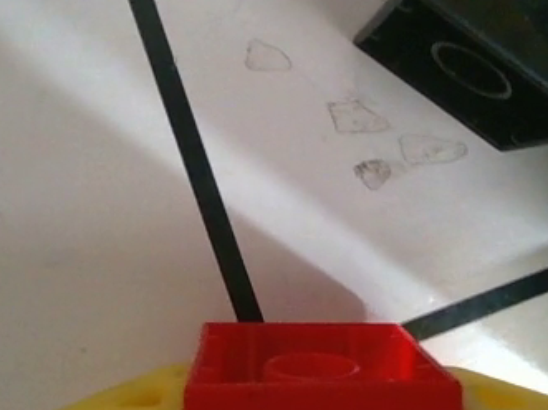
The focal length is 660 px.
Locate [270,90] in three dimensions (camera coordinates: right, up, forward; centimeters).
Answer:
(-0.1, 1.9, 10.5)

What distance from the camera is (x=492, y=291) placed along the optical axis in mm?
109

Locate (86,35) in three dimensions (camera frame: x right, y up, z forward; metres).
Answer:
(-0.030, 0.027, 0.103)

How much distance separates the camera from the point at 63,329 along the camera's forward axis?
10.3 cm

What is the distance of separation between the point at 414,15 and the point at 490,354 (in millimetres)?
58

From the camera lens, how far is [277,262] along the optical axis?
0.347 ft

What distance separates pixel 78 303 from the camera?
104 millimetres

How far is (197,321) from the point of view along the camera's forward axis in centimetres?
10.5

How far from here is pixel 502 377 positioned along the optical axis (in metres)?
0.109

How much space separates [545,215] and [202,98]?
0.060 meters

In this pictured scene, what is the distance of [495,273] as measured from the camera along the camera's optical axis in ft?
0.357

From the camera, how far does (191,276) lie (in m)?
0.105

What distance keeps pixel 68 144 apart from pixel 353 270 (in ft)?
0.162

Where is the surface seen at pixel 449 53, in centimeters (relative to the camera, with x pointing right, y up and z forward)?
(2.5, 2.2, 9.1)

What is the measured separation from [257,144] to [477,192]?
0.123ft

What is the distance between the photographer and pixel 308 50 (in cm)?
10.5

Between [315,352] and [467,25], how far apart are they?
4.8 cm

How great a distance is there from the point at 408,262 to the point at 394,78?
3.0 centimetres
